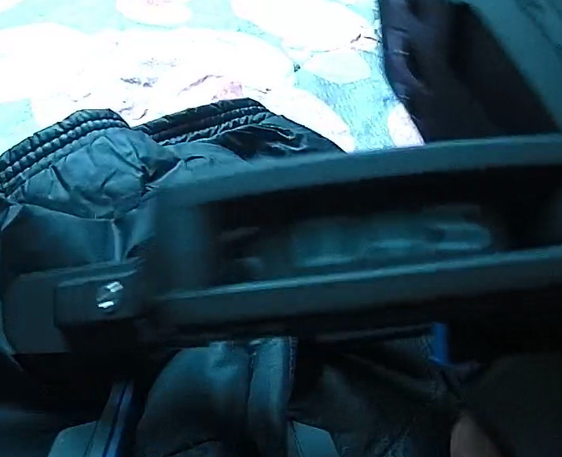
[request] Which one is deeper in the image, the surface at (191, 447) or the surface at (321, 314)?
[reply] the surface at (191, 447)
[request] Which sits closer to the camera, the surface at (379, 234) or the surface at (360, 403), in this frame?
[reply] the surface at (379, 234)
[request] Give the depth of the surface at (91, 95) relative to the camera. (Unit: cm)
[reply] 31.1 centimetres
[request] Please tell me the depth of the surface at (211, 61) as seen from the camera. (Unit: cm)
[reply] 37.2 centimetres
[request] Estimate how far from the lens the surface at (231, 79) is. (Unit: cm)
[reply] 35.9 centimetres
